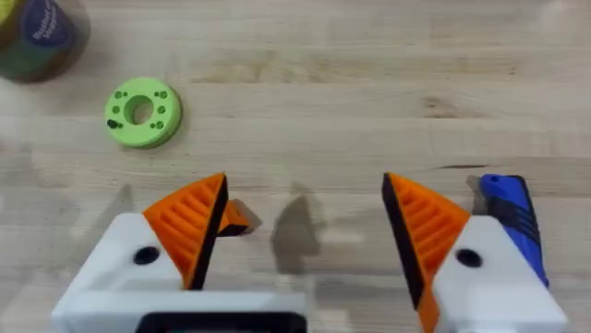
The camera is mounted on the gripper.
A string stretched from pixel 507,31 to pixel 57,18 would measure 0.556 m.
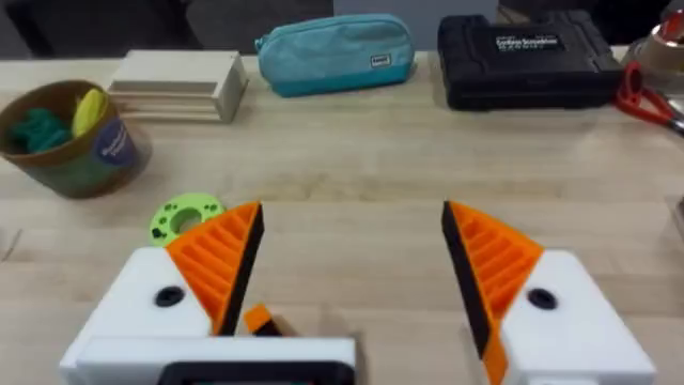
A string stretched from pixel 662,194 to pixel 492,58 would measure 0.268 m.
